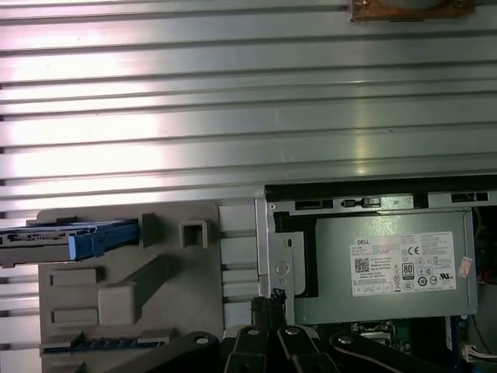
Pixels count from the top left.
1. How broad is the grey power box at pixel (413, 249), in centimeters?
7.6 cm
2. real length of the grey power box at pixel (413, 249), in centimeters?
11.5 cm
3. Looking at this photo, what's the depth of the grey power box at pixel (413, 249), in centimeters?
22.2 cm
